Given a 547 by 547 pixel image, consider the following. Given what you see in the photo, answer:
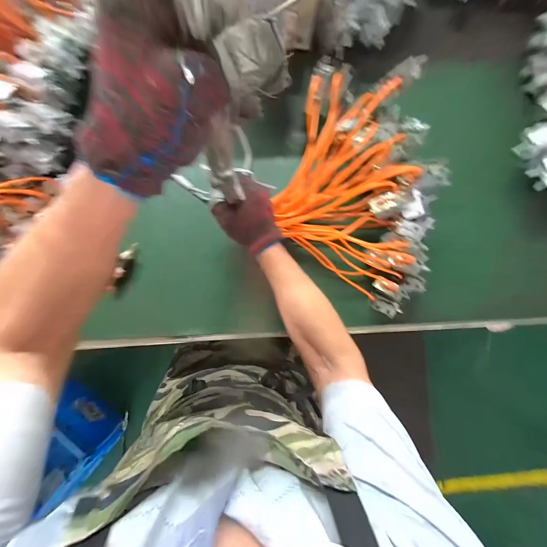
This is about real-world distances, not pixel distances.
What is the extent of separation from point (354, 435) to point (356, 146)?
1.306ft

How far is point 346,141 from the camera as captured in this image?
39.6 centimetres

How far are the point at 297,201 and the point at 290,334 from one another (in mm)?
233

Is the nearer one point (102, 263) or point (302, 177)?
point (102, 263)

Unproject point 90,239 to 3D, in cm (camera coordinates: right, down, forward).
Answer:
(-14.5, -2.7, 19.1)

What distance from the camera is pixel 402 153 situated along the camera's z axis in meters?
0.387

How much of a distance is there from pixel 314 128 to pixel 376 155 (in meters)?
0.118

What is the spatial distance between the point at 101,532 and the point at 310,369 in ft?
0.825

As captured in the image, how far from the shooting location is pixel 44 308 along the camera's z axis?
205 mm

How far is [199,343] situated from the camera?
55.2 centimetres

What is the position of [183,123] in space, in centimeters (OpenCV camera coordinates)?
(-5.3, -8.8, 14.1)

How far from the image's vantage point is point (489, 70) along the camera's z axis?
1.721ft

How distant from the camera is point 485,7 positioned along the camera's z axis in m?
0.529

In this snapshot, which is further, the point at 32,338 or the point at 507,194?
the point at 507,194

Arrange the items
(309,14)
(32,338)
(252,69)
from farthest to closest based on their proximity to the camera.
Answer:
(309,14) > (32,338) > (252,69)

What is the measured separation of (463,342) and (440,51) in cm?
127.8

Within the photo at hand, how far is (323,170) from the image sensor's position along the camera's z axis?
0.416 meters

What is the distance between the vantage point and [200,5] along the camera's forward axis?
122 mm

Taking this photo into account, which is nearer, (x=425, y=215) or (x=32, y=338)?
(x=32, y=338)

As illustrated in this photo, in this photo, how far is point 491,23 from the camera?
0.532 m

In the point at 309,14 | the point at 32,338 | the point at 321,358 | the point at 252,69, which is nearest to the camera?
the point at 252,69

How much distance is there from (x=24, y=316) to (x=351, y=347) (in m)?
0.347

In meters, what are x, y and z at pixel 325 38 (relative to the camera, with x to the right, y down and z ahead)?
(0.104, -0.474, 0.487)
